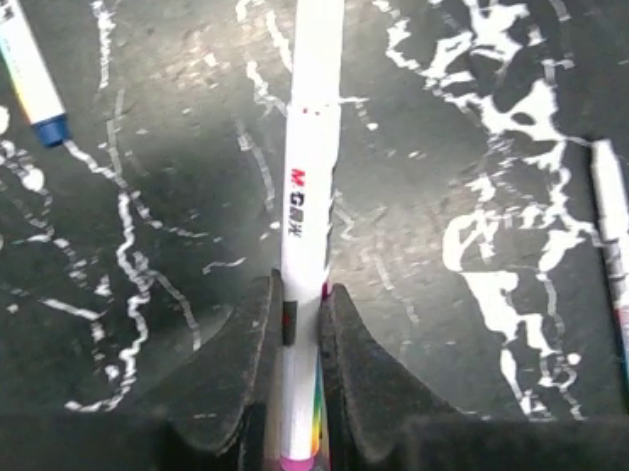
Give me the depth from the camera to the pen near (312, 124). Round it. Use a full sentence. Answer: The z-distance from the camera to the pen near (312, 124) is 12 centimeters.
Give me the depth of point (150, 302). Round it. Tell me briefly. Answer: The z-distance from the camera to point (150, 302) is 23 centimeters.
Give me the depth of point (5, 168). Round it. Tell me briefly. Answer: The z-distance from the camera to point (5, 168) is 21 centimeters.
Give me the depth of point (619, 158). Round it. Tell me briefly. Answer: The z-distance from the camera to point (619, 158) is 25 centimeters.
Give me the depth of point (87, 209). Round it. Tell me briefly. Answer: The z-distance from the camera to point (87, 209) is 22 centimeters.
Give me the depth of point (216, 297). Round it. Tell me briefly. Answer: The z-distance from the camera to point (216, 297) is 23 centimeters.
